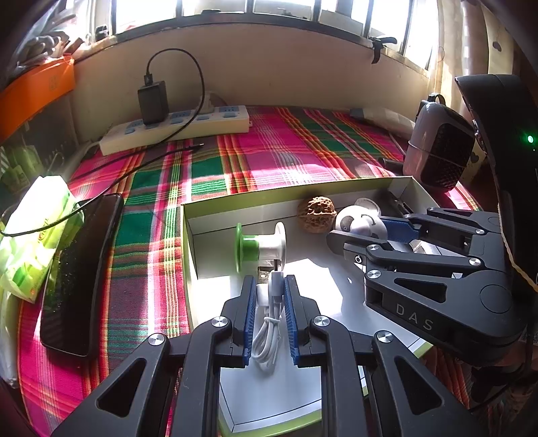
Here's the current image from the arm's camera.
Would moving the walnut at (x=316, y=213) leftward in the camera view bring it horizontally closer to the black charger at (x=153, y=103)?
A. no B. yes
B
Would a student be correct in claiming the camera is closer to the walnut at (x=316, y=213) than to the black charger at (x=153, y=103)?
A. no B. yes
B
If the image were wrongly displayed as its mirror image, which way would one look from the walnut at (x=316, y=213) to find the black charger at (x=153, y=103), left or right?
A. left B. right
B
